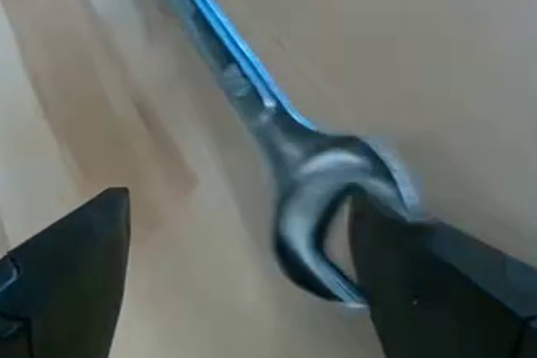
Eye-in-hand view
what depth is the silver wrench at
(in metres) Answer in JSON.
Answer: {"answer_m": 0.118}
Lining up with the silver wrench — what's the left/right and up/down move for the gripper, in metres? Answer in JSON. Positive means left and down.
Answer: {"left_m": -0.015, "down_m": -0.005}
